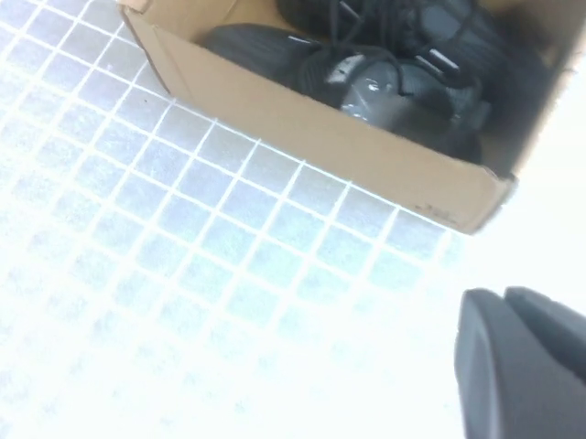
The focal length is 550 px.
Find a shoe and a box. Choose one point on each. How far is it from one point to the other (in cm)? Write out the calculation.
Shoe: at (328, 73), depth: about 47.1 cm
Box: at (459, 194), depth: about 40.4 cm
Gap across the image: about 14.0 cm
Depth gap = 47.1 - 40.4 = 6.7 cm
Straight-line distance = sqrt(gap across the image^2 + depth gap^2) = sqrt(14.0^2 + 6.7^2) = 15.5 cm
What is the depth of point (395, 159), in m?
0.403
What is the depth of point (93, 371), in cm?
46.8
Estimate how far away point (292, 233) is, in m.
0.490
